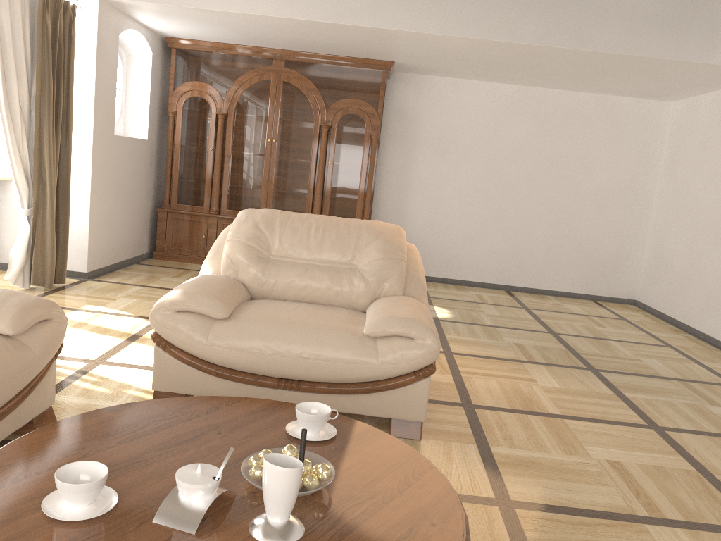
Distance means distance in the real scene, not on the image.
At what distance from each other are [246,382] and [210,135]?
14.3 feet

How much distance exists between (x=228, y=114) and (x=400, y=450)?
540 cm

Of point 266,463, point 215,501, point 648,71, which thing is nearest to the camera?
point 266,463

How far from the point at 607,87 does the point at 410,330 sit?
4.90 metres

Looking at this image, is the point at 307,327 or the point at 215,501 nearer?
the point at 215,501

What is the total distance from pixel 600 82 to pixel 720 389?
338 cm

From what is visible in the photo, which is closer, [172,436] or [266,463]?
[266,463]

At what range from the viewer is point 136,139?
608 centimetres

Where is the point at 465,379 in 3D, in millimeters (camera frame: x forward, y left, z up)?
(3768, -635, -656)

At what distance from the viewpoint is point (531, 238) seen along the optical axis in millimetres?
7160

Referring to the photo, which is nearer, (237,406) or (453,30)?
(237,406)

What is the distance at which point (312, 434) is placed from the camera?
1.80 m

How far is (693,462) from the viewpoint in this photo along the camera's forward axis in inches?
115

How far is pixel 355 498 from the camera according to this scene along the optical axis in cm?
148

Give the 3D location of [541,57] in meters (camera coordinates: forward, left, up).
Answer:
(5.37, -1.55, 1.83)

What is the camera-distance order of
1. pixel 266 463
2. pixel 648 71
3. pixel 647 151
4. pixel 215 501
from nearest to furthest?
pixel 266 463 → pixel 215 501 → pixel 648 71 → pixel 647 151

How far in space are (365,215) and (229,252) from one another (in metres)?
3.44

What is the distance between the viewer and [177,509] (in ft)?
4.30

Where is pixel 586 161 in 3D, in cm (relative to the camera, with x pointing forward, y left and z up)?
(701, -254, 122)

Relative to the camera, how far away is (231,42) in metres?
6.30

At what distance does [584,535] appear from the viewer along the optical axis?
2.18 metres

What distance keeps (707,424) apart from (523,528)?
1.86m

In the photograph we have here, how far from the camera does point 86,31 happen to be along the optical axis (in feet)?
16.5
